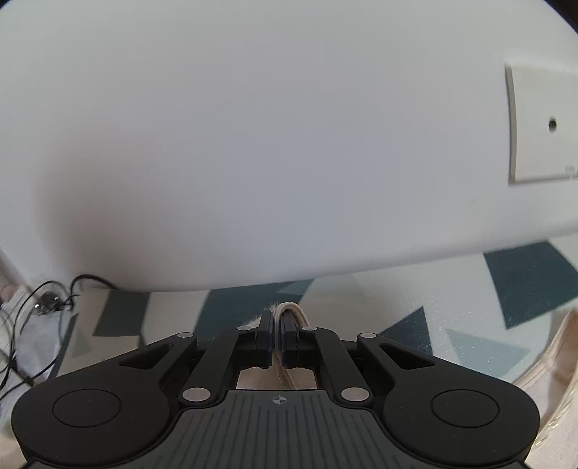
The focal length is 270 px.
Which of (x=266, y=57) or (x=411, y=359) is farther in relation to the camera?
(x=266, y=57)

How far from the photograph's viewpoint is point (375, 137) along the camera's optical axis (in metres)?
0.163

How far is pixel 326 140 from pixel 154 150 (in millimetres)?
141

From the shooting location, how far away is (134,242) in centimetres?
28.7

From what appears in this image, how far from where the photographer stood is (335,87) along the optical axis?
147 mm

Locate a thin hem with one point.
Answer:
[277,326]

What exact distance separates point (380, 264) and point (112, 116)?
258 mm

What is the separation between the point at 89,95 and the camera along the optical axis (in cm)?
17.1

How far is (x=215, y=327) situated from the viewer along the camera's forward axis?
20.9cm

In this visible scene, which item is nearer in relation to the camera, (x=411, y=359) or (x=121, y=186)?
(x=411, y=359)

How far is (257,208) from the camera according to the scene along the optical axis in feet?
0.733

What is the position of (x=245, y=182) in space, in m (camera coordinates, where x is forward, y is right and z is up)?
(0.209, -0.024, 0.056)

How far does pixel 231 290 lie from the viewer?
239mm

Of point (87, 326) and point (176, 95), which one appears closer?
point (176, 95)

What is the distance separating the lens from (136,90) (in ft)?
0.547

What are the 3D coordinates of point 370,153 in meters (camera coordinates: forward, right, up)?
(0.172, 0.066, 0.069)

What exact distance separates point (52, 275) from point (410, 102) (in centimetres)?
60.6

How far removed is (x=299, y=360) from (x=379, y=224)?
149 millimetres
